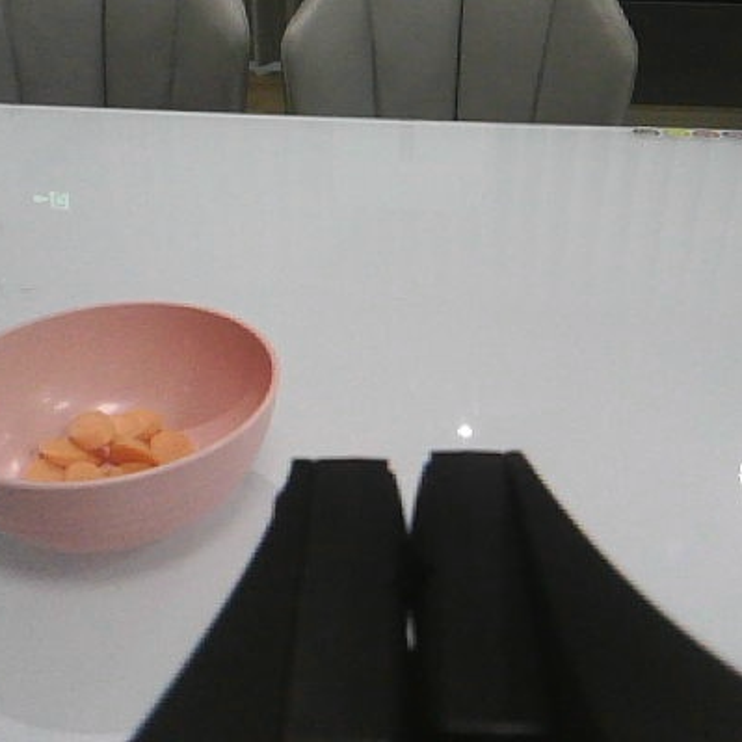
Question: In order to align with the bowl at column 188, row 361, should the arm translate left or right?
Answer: Left

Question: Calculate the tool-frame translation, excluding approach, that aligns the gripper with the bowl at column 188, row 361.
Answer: Left by 3.8 inches / down by 4.5 inches

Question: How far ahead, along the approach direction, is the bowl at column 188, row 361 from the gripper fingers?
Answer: 11.1 inches

